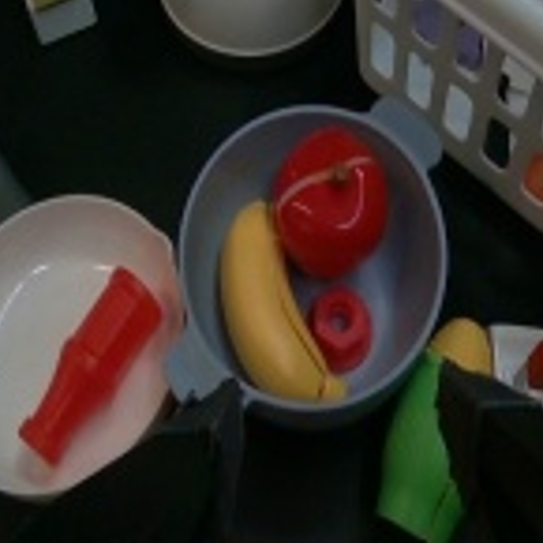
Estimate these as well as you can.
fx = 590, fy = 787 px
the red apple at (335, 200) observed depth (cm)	28.5
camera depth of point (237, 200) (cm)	30.6
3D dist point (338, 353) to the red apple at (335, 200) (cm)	5.5
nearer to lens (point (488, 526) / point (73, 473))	point (488, 526)
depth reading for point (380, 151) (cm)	29.5
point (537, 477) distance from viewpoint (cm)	9.2
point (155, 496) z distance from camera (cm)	9.2
